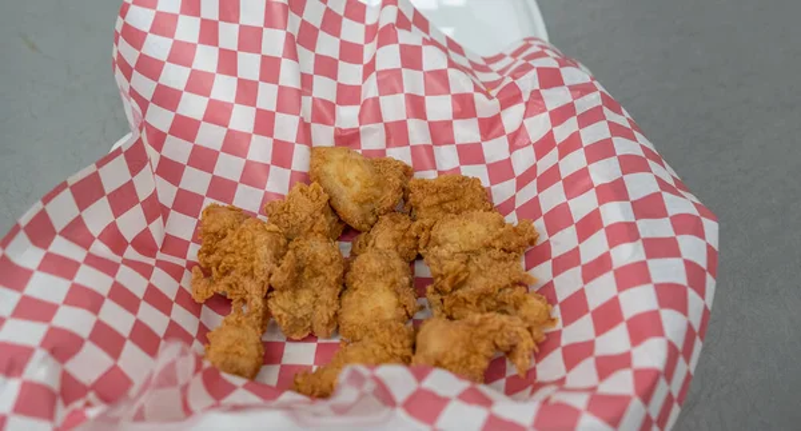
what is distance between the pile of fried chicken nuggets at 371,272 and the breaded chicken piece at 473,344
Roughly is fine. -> 0.06 m
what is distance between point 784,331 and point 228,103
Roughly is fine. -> 0.35 m
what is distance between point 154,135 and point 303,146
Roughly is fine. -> 0.07 m
